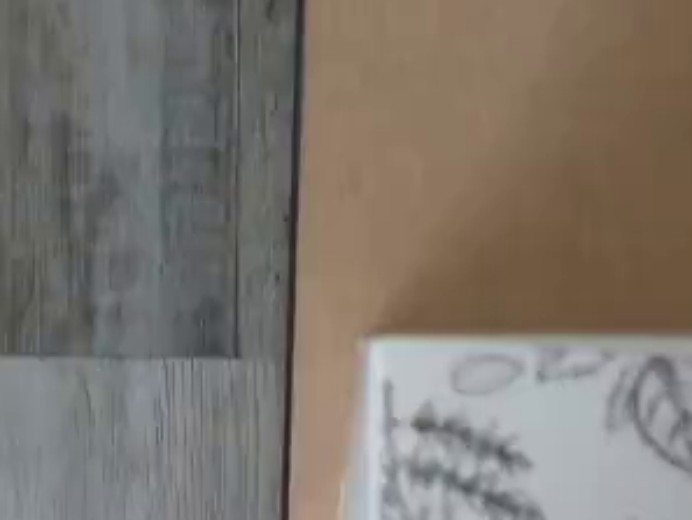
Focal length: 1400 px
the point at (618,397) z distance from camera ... 10.7 centimetres.
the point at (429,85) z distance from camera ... 29.3 centimetres.
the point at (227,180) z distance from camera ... 36.7 centimetres.
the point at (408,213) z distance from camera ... 29.2 centimetres.
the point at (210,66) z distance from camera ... 36.9 centimetres.
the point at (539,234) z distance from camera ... 29.1 centimetres.
